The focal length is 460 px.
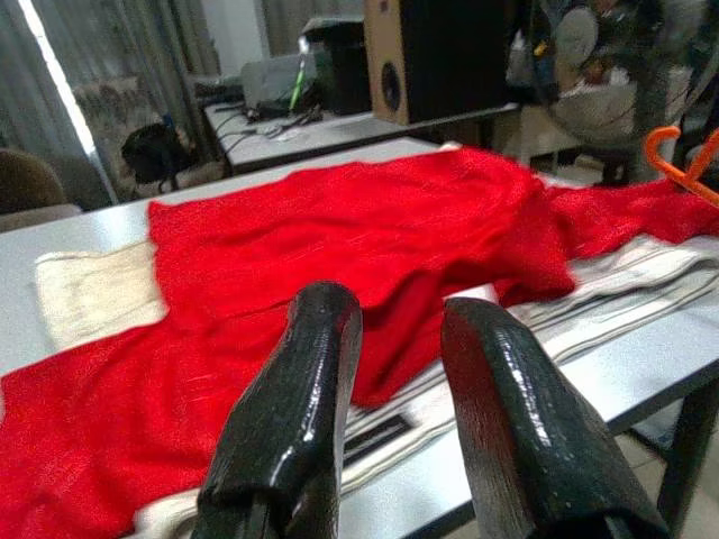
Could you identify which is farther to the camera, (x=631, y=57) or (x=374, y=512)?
(x=631, y=57)

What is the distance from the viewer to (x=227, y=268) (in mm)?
422

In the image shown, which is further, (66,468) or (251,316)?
(251,316)

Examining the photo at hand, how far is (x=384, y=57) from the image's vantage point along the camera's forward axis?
3.327 feet

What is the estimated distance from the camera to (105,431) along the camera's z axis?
10.12 inches

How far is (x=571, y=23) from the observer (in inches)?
30.58

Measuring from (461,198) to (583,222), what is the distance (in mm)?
163

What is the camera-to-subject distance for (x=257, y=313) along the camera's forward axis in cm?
34.1

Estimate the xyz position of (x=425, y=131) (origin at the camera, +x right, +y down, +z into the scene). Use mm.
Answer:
(137, -303, 1009)

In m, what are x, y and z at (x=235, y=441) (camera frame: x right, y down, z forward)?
(-0.017, 0.022, 0.060)

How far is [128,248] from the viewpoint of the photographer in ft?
1.759

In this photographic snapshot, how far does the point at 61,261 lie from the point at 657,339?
0.557m

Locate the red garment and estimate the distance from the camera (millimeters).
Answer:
[338, 225], 479 millimeters

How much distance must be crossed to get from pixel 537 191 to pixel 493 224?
0.037 metres

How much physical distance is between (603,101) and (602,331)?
710 mm

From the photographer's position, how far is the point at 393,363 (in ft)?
0.847

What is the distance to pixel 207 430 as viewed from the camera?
0.235m
